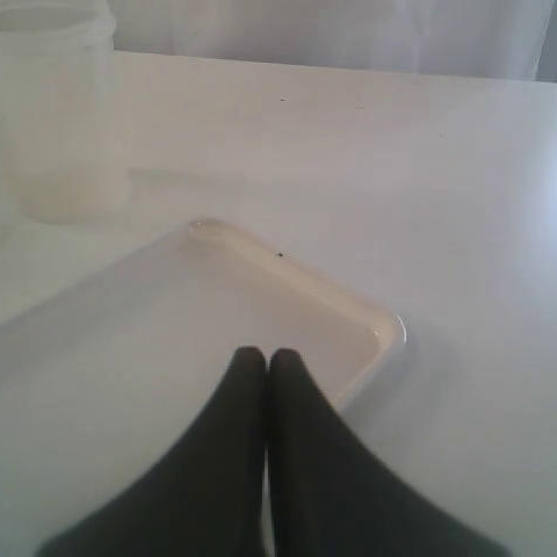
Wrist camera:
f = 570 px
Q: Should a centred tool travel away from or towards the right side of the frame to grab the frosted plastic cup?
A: away from
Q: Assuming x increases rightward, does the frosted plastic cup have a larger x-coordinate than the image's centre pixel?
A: no
